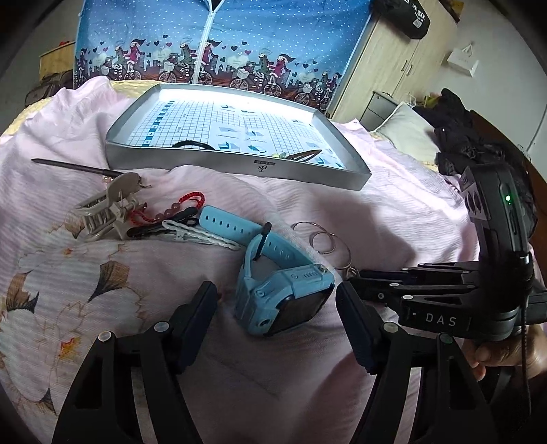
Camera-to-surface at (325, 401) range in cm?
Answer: 9.1 centimetres
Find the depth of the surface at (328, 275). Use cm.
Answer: 11.0 centimetres
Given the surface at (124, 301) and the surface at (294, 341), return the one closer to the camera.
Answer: the surface at (124, 301)
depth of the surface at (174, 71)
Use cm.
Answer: 69.4 centimetres
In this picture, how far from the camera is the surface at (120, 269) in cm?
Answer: 9.2 centimetres
